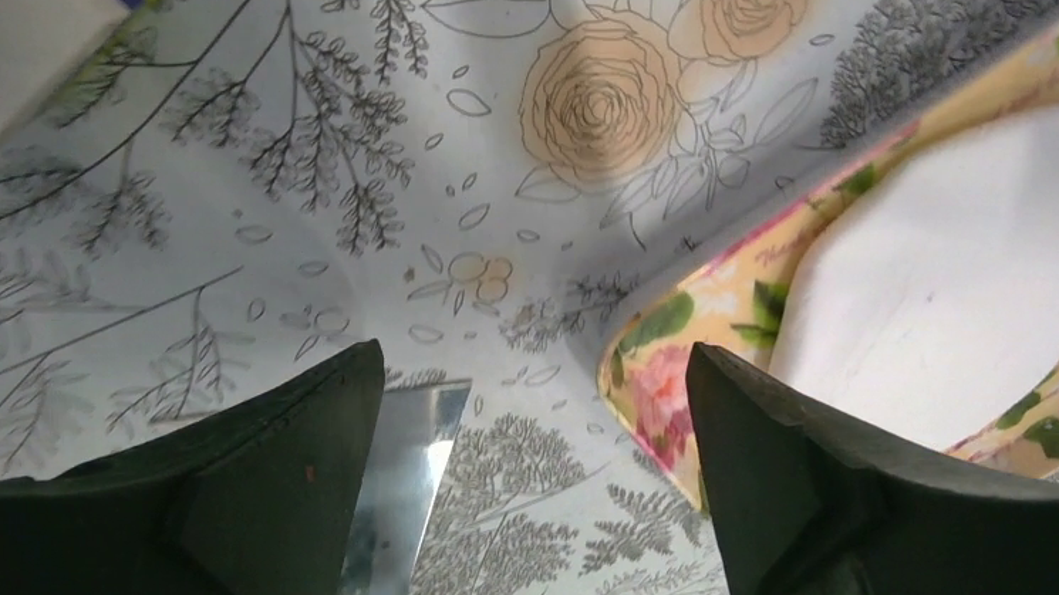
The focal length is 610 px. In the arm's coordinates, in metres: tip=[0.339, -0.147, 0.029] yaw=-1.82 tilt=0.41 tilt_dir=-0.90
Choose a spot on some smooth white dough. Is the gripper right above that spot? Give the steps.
Smooth white dough: at (944, 280)
Spot straight below the gripper: (515, 311)
Gap right in the image ~ 0.127 m
Gap up in the image ~ 0.001 m
Image right, in the arm's axes = (cos(yaw), sin(yaw)) = (cos(-1.82), sin(-1.82)) = (-0.247, -0.969)
Image up, in the arm's axes = (-sin(yaw), cos(yaw)) = (0.969, -0.247)
Move = gap right * image right + gap up * image up = 0.127 * (-0.247, -0.969) + 0.001 * (0.969, -0.247) = (-0.030, -0.123) m
Goal = tip + move = (0.339, -0.147) + (-0.030, -0.123) = (0.309, -0.270) m
Length of the move = sqrt((-0.030)**2 + (-0.123)**2) = 0.127 m
Lined up (within 0.02 m)? 0.127 >= 0.02, so no
